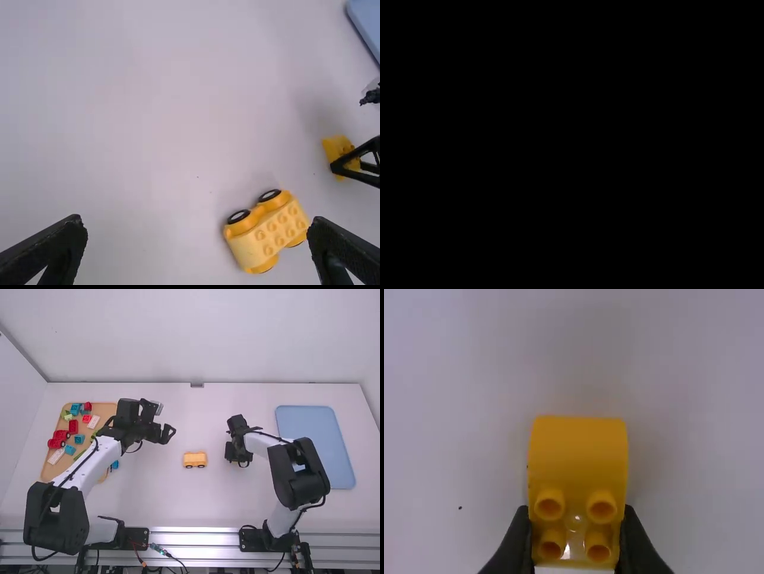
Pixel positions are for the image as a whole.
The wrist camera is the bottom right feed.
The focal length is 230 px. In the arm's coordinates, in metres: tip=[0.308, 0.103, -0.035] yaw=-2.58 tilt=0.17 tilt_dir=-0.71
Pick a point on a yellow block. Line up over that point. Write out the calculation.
Yellow block: at (577, 449)
Where the gripper would land: (576, 519)
Gap right in the picture ≈ 0.002 m
Gap up in the picture ≈ 0.037 m
Picture right, in the arm's axes = (cos(yaw), sin(yaw)) = (cos(-2.58), sin(-2.58)) = (-0.846, -0.533)
Picture up, in the arm's axes = (-sin(yaw), cos(yaw)) = (0.533, -0.846)
Move = gap right * picture right + gap up * picture up = 0.002 * (-0.846, -0.533) + 0.037 * (0.533, -0.846) = (0.018, -0.032) m
New position = tip + move = (0.308, 0.103) + (0.018, -0.032) = (0.326, 0.071) m
Length of the move = sqrt(0.018^2 + (-0.032)^2) = 0.037 m
Lined up already (within 0.02 m)? 0.037 >= 0.02, so no
